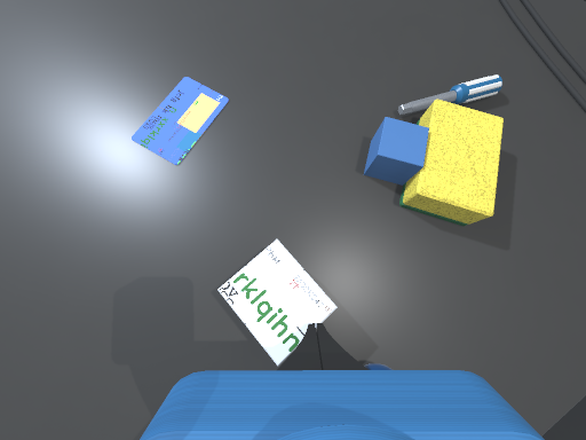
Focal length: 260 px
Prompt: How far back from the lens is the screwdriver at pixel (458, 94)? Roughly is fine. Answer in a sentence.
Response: Its depth is about 25 centimetres.

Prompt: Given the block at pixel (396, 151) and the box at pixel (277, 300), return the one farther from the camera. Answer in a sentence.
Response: The block sits farther back.

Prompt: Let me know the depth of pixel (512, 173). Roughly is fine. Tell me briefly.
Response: Roughly 25 centimetres from the viewpoint.

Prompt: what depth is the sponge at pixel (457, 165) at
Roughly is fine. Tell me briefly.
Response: Close to 21 centimetres.

